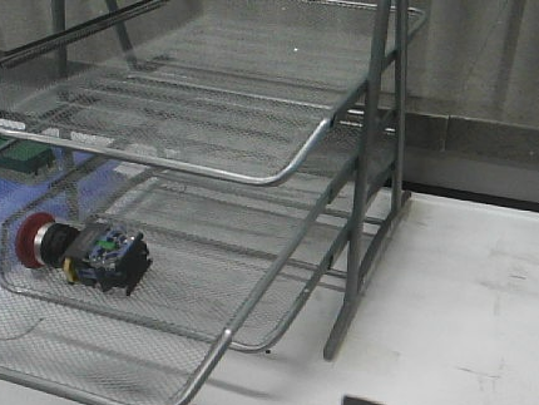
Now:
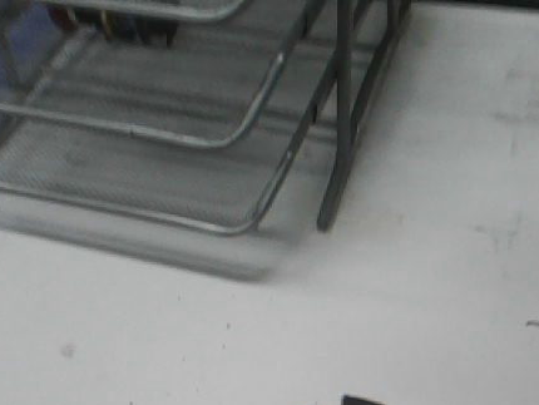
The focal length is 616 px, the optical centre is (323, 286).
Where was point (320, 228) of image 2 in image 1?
[326, 357]
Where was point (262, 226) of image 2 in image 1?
[275, 350]
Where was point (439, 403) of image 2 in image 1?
out of view
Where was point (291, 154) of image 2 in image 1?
[308, 291]
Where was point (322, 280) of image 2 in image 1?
[325, 400]
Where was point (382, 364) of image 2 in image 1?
out of view
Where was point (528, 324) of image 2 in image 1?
out of view
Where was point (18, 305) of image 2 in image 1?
[48, 399]
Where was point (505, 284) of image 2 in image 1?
out of view
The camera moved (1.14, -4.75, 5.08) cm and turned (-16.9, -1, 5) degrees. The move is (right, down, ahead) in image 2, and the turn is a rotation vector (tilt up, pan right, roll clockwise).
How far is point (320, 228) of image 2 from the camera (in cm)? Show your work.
Match in image 1: (326, 357)
Lens distortion: small
Corrected for the turn = (326, 357) rotated by (16.9, 1, -5) degrees = (335, 173)
Disparity in y = 173 − 228 = -55 px
Pixels from centre = 173 − 286 = -113 px
Depth = (focal length × move down − pixels from centre × move ahead) / disparity = (616 × (-4.75) − (-113) × 5.08) / (-55) = (-2926 − (-574.04)) / (-55) = -2351.96 / (-55) = 42.8 cm
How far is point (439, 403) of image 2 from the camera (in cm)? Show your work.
Match in image 1: out of view, so can't triangulate
Estimated depth ≈ 34.8 cm
